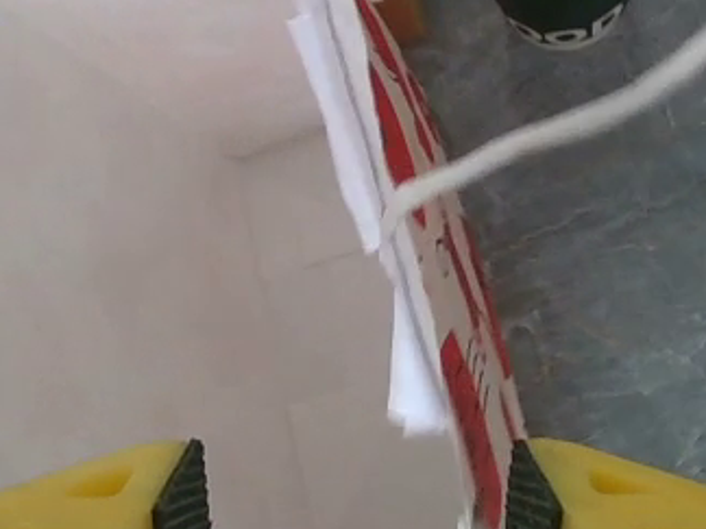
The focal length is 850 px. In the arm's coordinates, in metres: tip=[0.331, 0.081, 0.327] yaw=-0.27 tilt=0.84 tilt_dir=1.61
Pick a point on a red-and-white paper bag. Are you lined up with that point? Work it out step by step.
Red-and-white paper bag: at (64, 125)
Where the gripper would land if lowered vertically: (583, 459)
Error right in the image ≈ -0.161 m
Error up in the image ≈ 0.117 m
Image right, in the arm's axes = (cos(yaw), sin(yaw)) = (cos(-0.27), sin(-0.27)) = (0.964, -0.267)
Image up, in the arm's axes = (-sin(yaw), cos(yaw)) = (0.267, 0.964)
Move = error right × image right + error up × image up = -0.161 × (0.964, -0.267) + 0.117 × (0.267, 0.964) = (-0.124, 0.156) m
New position = tip + move = (0.331, 0.081) + (-0.124, 0.156) = (0.207, 0.237) m
Distance to move = √((-0.124)² + 0.156²) = 0.199 m
Lined up (within 0.02 m)? 0.199 ≥ 0.02, so no
